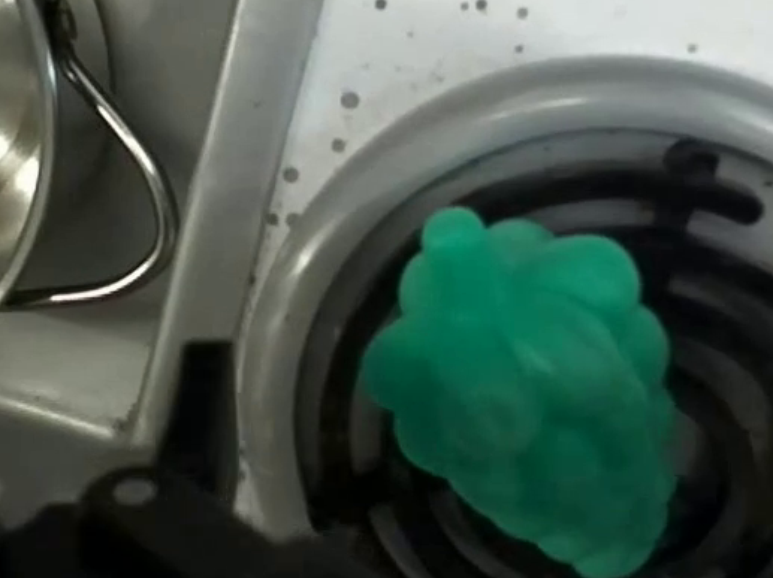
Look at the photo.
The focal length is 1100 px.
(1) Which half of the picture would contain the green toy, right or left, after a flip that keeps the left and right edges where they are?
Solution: right
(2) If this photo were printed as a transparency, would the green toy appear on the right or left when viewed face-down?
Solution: left
